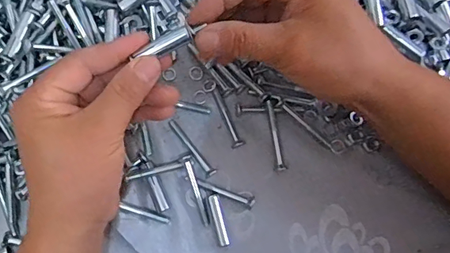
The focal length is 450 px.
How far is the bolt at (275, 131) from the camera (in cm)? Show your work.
Endpoints: (268, 99), (281, 170)
Real size ≈ 5.8 cm
Size in pixels = √((281 − 268)² + (170 − 99)²) = 72 px
Distance = focal length × real size / size in pixels = 450 × 5.8 / 72 = 36.2 cm
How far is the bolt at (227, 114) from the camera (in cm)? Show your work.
Endpoints: (212, 87), (240, 146)
Real size ≈ 5.3 cm
Size in pixels = √((240 − 212)² + (146 − 87)²) = 65 px
Distance = focal length × real size / size in pixels = 450 × 5.3 / 65 = 36.7 cm
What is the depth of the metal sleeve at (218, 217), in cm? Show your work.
Endpoints: (211, 194), (225, 247)
Real size ≈ 4.2 cm
Size in pixels = √((225 − 211)² + (247 − 194)²) = 55 px
Distance = focal length × real size / size in pixels = 450 × 4.2 / 55 = 34.4 cm
